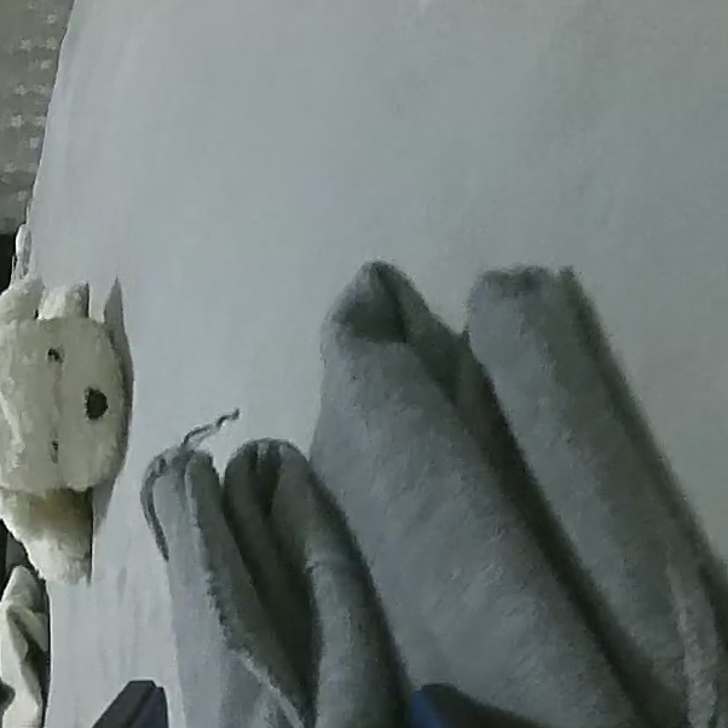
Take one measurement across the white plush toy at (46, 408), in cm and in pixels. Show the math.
True size ≈ 23.9 cm
Edges: (27, 277), (72, 580)
Size in pixels = √((72 − 27)² + (580 − 277)²) = 306 px
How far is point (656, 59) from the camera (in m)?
0.15
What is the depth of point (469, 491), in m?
0.16
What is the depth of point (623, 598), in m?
0.13
